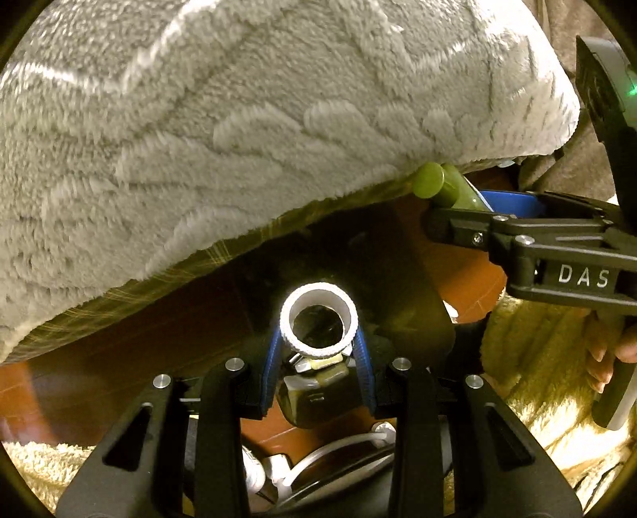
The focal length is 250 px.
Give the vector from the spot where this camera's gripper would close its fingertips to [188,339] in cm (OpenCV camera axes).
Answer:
(-22.8, 10.9, 23.6)

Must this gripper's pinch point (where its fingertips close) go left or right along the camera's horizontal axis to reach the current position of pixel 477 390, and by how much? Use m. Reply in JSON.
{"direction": "right", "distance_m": 0.050}

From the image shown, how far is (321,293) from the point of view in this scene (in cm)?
10.7

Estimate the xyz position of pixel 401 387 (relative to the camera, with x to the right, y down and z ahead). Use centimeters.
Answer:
(2.6, 4.2, 6.7)

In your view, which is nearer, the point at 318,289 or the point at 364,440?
the point at 318,289

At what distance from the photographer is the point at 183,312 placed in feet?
1.250

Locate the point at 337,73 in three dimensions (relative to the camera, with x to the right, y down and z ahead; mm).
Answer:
(6, -58, 62)

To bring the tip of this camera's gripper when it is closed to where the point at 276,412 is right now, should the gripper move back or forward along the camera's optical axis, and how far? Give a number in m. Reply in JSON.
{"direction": "forward", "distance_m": 0.225}

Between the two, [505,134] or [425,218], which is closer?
[425,218]

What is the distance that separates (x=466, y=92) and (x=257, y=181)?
114 millimetres

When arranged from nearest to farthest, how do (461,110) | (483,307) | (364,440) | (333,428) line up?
(461,110)
(364,440)
(333,428)
(483,307)

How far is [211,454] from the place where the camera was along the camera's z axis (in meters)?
0.039

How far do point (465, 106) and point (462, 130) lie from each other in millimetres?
23

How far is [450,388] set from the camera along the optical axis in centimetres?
6.6

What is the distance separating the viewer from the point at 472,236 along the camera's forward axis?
91 millimetres

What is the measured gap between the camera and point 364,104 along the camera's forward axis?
7.9 cm

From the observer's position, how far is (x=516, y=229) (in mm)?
72

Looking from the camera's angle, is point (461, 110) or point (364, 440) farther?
point (364, 440)

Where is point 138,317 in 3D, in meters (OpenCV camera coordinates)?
(-0.338, 0.113, 0.358)

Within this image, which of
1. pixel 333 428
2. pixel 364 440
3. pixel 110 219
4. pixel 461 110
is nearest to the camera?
pixel 110 219

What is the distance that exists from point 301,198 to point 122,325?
46.4cm

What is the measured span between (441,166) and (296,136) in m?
0.070

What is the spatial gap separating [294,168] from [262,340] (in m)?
0.069

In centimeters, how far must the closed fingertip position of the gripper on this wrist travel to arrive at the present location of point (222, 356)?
31.8

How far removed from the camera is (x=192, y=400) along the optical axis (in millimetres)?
61

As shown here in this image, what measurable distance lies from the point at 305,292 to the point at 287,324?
1.6cm

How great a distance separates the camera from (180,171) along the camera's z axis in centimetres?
6.7
